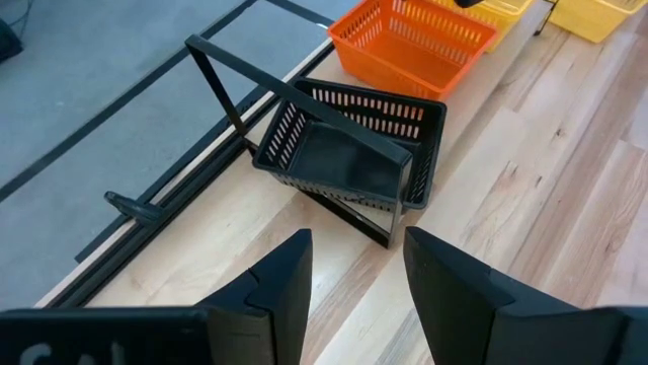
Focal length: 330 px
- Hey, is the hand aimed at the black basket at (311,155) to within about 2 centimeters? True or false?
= False.
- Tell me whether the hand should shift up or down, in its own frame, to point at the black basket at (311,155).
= Down.
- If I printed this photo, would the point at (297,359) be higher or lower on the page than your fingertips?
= Lower.
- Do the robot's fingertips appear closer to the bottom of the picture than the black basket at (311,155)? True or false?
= True.
